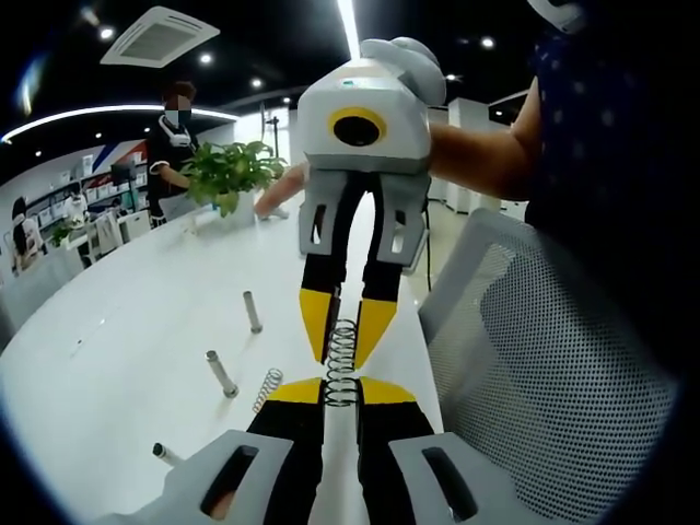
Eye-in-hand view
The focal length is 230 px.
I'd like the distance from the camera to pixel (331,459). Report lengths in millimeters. 138 millimeters
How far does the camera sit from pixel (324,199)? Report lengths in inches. 5.6 inches
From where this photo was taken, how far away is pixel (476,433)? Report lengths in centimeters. 15.1 centimeters
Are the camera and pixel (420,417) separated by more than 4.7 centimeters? yes
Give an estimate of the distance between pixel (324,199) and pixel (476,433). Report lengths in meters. 0.241 meters
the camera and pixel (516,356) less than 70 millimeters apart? no
